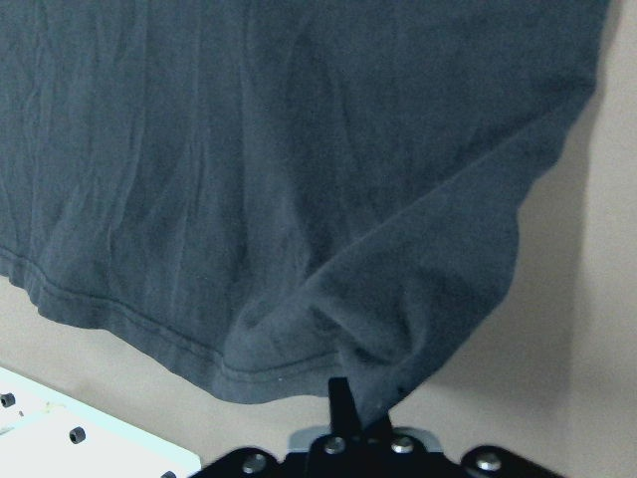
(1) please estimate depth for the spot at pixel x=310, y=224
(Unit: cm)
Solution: 18.9 cm.
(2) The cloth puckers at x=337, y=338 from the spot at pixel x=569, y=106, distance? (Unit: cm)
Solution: 11.1 cm.
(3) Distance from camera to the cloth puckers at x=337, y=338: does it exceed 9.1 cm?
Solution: Yes.
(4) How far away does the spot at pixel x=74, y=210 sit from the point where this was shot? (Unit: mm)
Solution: 254 mm.
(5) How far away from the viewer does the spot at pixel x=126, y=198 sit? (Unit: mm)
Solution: 235 mm.
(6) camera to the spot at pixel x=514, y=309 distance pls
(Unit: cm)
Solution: 16.4 cm.
